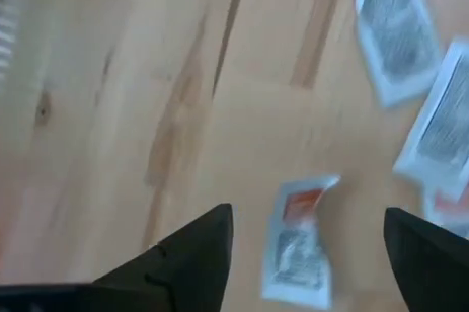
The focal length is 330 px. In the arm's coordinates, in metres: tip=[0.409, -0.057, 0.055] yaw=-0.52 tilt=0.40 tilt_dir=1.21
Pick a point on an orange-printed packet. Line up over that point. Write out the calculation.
Orange-printed packet: pixel (297, 276)
Where the gripper would land: (310, 209)
Error right in the picture ≈ -0.006 m
Error up in the picture ≈ -0.031 m
Picture right, in the arm's axes = (cos(yaw), sin(yaw)) = (cos(-0.52), sin(-0.52)) = (0.868, -0.497)
Picture up, in the arm's axes = (-sin(yaw), cos(yaw)) = (0.497, 0.868)
Move = error right × picture right + error up × picture up = -0.006 × (0.868, -0.497) + (-0.031) × (0.497, 0.868) = (-0.021, -0.024) m
Target = tip + move = (0.409, -0.057) + (-0.021, -0.024) = (0.388, -0.081) m
Distance to move = √((-0.021)² + (-0.024)²) = 0.032 m
Lined up before the move (within 0.02 m)? 0.032 ≥ 0.02, so no
